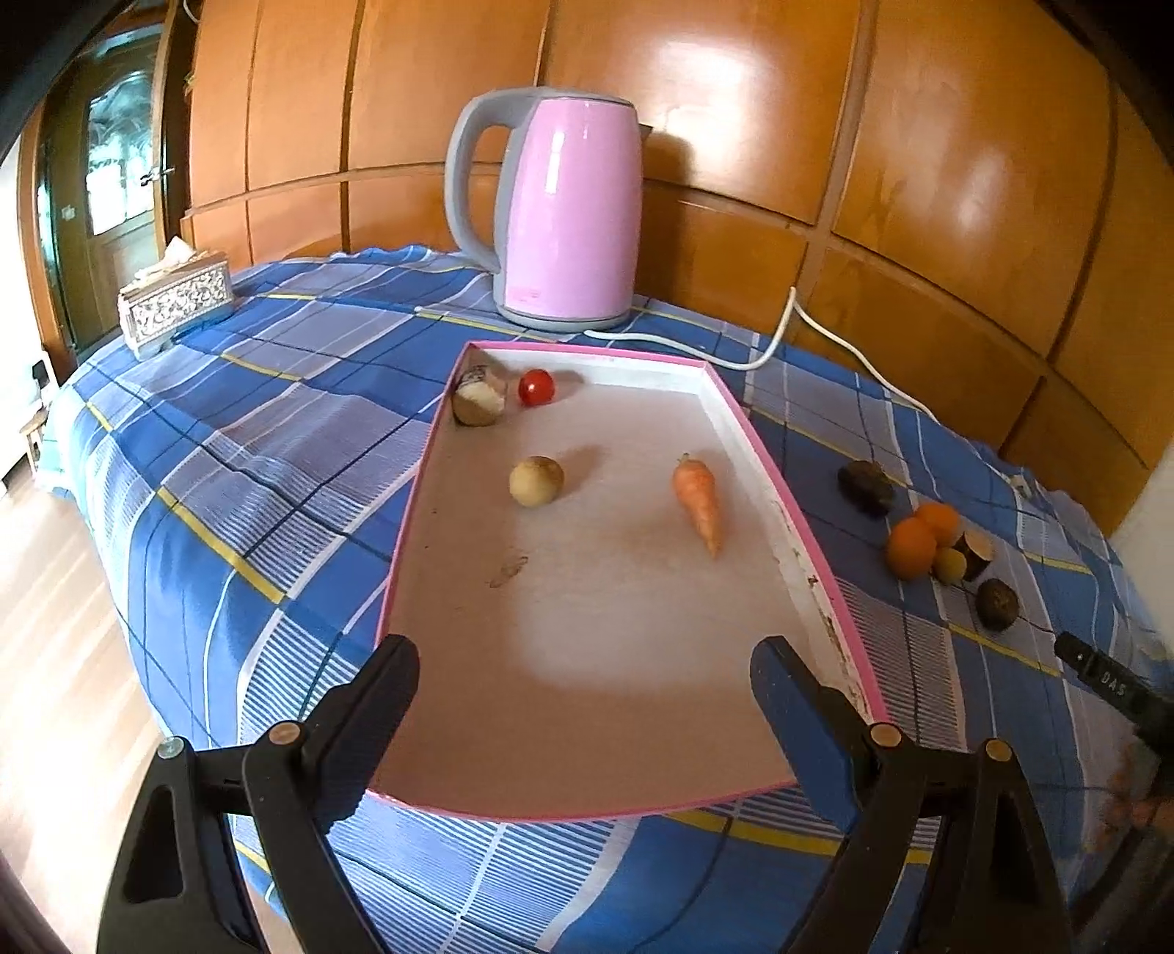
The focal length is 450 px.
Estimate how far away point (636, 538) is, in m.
0.222
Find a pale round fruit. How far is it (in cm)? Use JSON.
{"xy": [537, 481], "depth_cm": 21.5}
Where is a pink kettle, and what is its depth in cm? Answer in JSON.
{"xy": [560, 213], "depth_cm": 32.9}
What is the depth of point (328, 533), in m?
0.199
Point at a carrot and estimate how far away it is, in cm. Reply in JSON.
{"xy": [698, 500], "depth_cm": 23.0}
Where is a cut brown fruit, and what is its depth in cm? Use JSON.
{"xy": [479, 396], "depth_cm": 25.9}
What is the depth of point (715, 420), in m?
0.308
